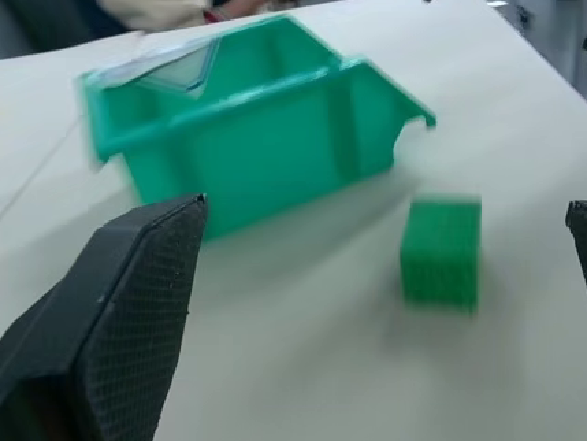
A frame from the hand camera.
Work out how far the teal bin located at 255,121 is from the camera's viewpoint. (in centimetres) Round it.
27 centimetres.
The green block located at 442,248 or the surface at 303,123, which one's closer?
The green block located at 442,248.
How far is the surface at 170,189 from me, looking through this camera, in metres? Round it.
0.28 metres.
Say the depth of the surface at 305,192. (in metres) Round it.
0.30 metres.
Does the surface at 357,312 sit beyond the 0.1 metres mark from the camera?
Yep.
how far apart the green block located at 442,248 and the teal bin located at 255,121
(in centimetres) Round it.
11 centimetres.
